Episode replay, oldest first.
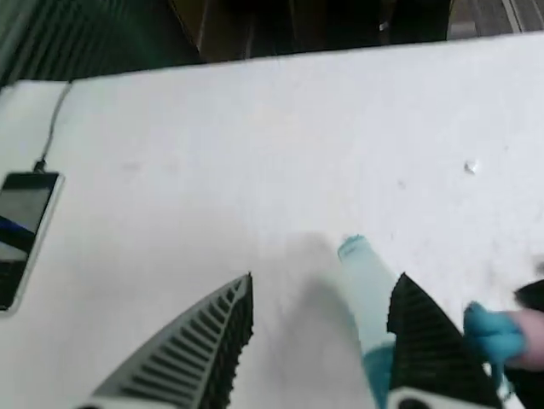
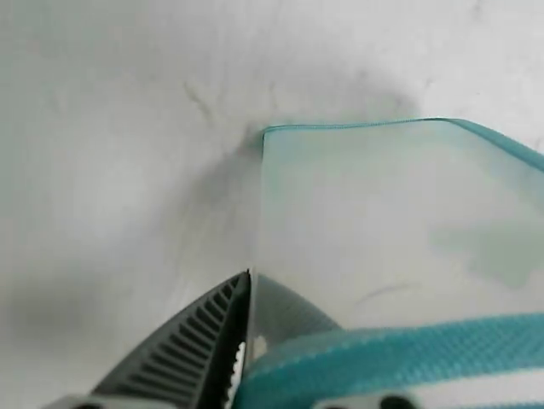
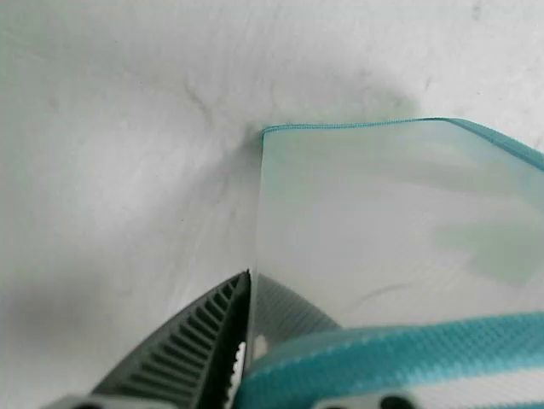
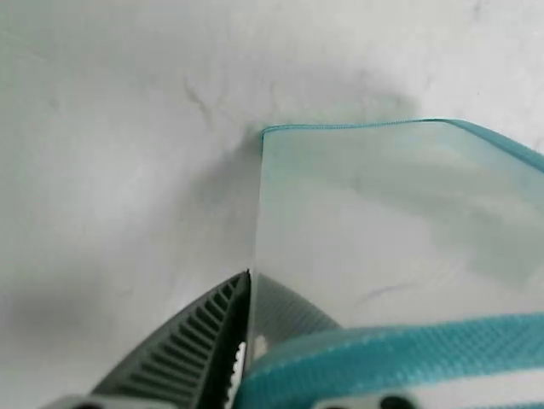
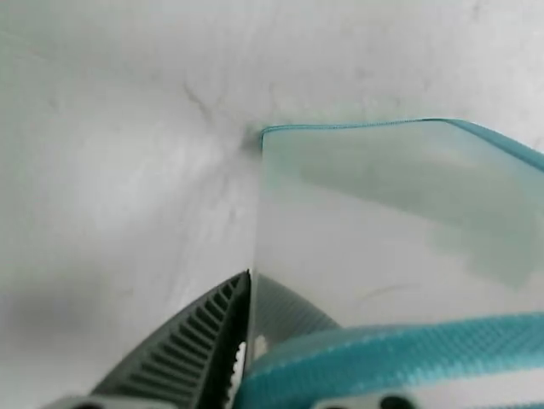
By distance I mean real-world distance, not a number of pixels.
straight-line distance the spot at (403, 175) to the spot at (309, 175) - 4.7 cm.
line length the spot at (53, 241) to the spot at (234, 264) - 12.4 cm.
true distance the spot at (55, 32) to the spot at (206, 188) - 13.9 cm.
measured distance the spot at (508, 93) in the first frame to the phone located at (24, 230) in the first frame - 53.9 cm.
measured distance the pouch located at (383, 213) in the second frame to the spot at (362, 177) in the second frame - 2.9 cm.
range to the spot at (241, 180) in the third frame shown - 26.1 cm.
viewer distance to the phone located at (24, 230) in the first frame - 43.1 cm.
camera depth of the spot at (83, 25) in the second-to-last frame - 25.0 cm.
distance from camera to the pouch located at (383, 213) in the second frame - 26.7 cm.
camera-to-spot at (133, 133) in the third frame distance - 25.6 cm.
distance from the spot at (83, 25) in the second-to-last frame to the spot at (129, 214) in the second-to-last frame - 12.5 cm.
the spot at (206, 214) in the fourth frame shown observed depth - 26.3 cm.
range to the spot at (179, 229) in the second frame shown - 26.3 cm.
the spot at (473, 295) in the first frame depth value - 32.3 cm.
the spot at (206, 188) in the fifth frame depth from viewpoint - 26.1 cm.
